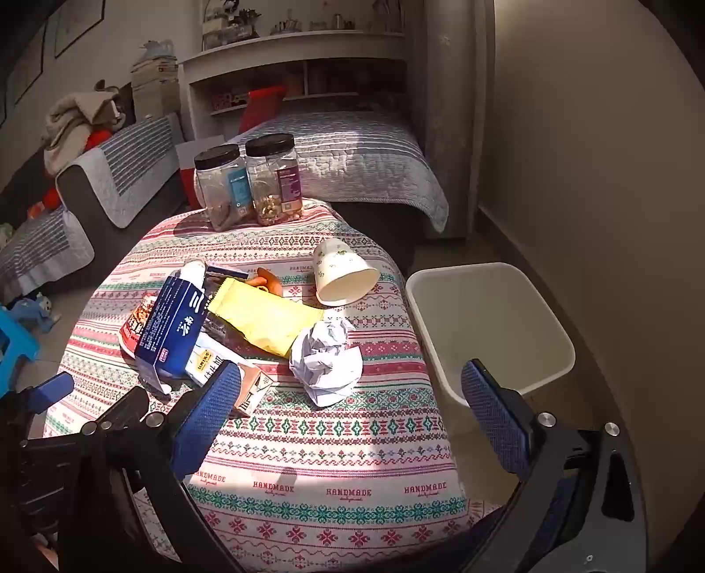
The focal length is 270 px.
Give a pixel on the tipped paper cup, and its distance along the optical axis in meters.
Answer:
(344, 273), 0.325 meters

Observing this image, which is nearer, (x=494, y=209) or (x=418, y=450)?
(x=418, y=450)

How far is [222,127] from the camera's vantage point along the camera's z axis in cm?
110.2

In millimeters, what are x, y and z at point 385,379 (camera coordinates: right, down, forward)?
(35, 98, 279)

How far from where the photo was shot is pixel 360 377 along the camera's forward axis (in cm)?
28.2

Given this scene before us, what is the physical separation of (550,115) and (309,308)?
2.447 ft

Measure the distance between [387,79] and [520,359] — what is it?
4.197ft

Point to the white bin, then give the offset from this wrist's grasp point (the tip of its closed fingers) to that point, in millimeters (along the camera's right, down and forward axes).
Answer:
[551, 318], offset (298, 9, 198)

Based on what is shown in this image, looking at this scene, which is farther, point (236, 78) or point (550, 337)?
point (236, 78)

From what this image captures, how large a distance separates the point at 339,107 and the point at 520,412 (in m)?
1.399

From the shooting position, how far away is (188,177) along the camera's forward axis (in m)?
0.821

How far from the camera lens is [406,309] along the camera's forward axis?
0.357 m

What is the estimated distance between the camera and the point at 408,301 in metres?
0.360

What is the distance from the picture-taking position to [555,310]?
581mm

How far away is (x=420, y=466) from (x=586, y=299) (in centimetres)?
58.4

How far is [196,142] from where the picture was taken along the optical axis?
2.372 ft

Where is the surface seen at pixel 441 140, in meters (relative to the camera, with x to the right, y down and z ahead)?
(0.236, -0.393, 0.622)

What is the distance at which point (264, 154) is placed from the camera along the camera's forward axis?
40.9 cm

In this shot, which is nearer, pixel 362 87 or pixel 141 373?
pixel 141 373

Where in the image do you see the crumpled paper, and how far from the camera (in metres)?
[326,362], 0.216 metres
